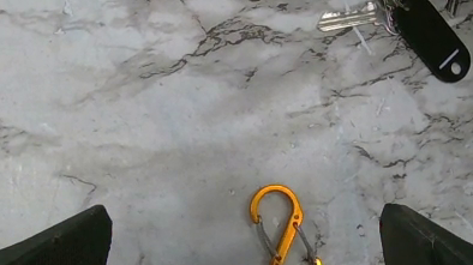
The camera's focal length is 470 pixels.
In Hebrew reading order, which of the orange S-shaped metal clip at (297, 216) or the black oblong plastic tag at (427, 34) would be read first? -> The black oblong plastic tag
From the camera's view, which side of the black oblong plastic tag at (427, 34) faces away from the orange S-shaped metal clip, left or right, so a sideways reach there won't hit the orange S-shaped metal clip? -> Right
